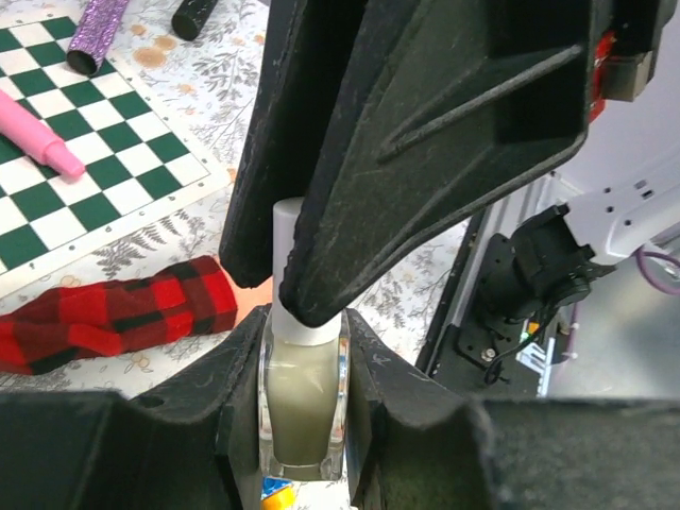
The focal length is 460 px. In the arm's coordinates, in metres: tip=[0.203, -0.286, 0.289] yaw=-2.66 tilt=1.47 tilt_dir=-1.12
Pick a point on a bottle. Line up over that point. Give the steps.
Bottle: pixel (302, 371)
Where the gripper would land: (305, 317)
Offset right in the picture ≈ -0.011 m
Offset up in the picture ≈ -0.032 m
Picture right, in the arm's axes = (cos(yaw), sin(yaw)) = (cos(-2.66), sin(-2.66)) = (-0.886, -0.463)
Picture up, in the arm's axes = (-sin(yaw), cos(yaw)) = (0.463, -0.886)
Move = offset right × picture right + offset up × picture up = -0.011 × (-0.886, -0.463) + (-0.032) × (0.463, -0.886) = (-0.005, 0.033) m
Target = tip + move = (0.203, -0.286) + (-0.005, 0.033) = (0.198, -0.253) m
Length of the move = √((-0.005)² + 0.033²) = 0.033 m
Lined up before the move (within 0.02 m)? 0.033 ≥ 0.02, so no
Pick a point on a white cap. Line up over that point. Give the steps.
White cap: pixel (295, 334)
Where the gripper would land: (305, 317)
Offset right in the picture ≈ -0.013 m
Offset up in the picture ≈ -0.023 m
Picture right, in the arm's axes = (cos(yaw), sin(yaw)) = (cos(-2.66), sin(-2.66)) = (-0.886, -0.463)
Picture up, in the arm's axes = (-sin(yaw), cos(yaw)) = (0.463, -0.886)
Move = offset right × picture right + offset up × picture up = -0.013 × (-0.886, -0.463) + (-0.023) × (0.463, -0.886) = (0.001, 0.026) m
Target = tip + move = (0.203, -0.286) + (0.001, 0.026) = (0.204, -0.260) m
Length of the move = √(0.001² + 0.026²) = 0.026 m
Lined up before the move (within 0.02 m)? 0.026 ≥ 0.02, so no
